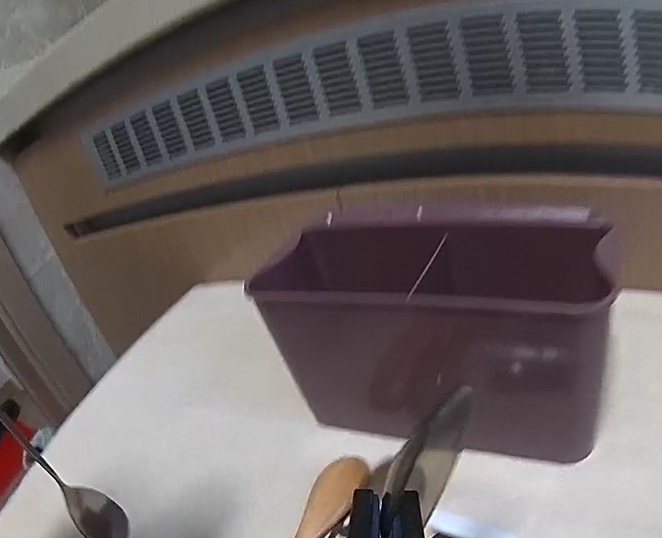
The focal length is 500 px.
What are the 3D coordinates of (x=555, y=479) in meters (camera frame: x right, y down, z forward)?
(0.116, 0.105, 0.218)

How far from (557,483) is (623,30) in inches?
10.94

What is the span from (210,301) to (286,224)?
0.402 ft

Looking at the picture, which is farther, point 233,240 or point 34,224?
point 34,224

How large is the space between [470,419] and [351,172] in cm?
23.8

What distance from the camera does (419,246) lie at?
28.5 centimetres

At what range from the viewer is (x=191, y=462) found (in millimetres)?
313

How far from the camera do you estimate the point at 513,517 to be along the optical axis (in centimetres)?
20.8

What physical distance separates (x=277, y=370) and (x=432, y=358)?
177mm

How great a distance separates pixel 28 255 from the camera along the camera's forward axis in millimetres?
647

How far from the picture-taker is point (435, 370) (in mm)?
229

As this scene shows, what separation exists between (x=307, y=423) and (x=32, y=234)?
1.896 ft

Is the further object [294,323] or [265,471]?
[265,471]

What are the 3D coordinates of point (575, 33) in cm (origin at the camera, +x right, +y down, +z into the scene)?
(14.8, -16.1, 26.5)

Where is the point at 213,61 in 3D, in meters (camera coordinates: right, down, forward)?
(-0.104, -0.185, 0.399)

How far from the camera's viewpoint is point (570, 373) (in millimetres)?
192

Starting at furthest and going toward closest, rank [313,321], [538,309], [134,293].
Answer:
[134,293] > [313,321] > [538,309]

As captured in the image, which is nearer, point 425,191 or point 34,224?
point 425,191

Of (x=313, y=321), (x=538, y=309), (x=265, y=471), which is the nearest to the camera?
(x=538, y=309)

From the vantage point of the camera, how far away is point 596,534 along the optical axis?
18.3 cm

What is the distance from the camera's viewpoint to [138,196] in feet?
1.748

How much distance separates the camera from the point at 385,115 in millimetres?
360

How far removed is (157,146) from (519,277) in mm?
381
